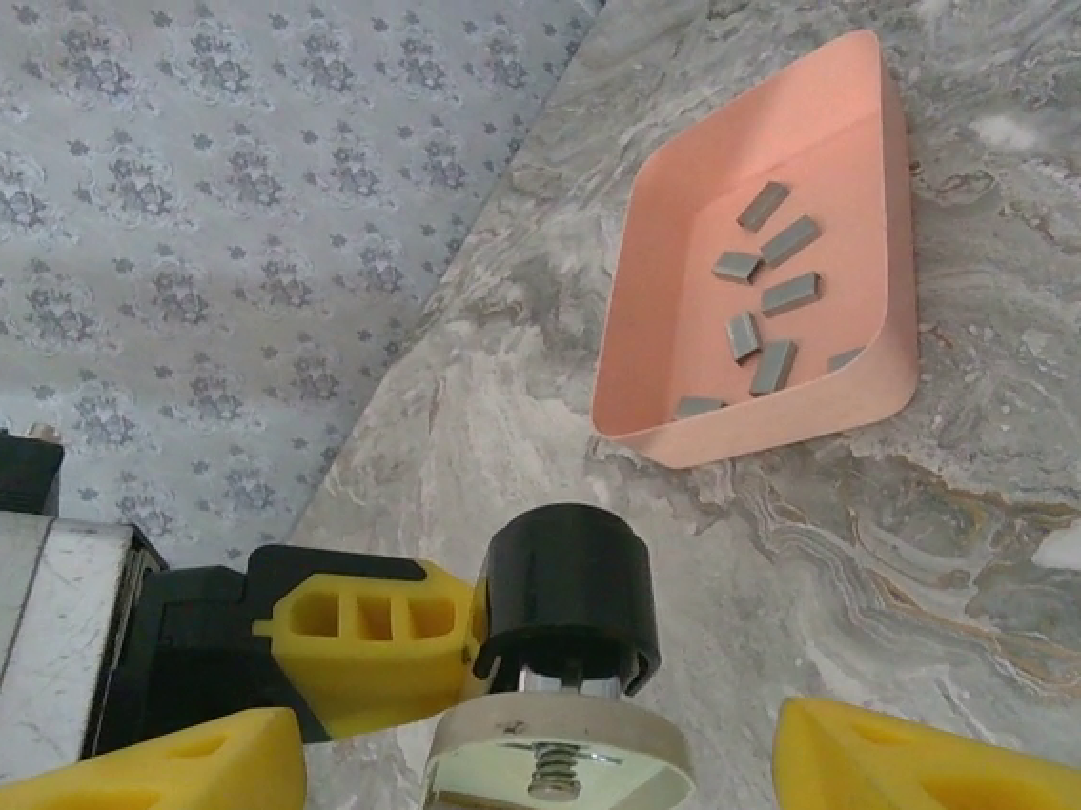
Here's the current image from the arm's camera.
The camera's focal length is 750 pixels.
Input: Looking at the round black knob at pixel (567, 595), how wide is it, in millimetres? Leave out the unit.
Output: 28
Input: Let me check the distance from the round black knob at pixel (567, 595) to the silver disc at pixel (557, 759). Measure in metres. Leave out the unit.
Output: 0.026
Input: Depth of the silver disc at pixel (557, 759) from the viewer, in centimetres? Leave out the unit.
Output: 11.3
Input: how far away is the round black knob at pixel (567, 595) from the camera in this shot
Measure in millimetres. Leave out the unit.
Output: 111
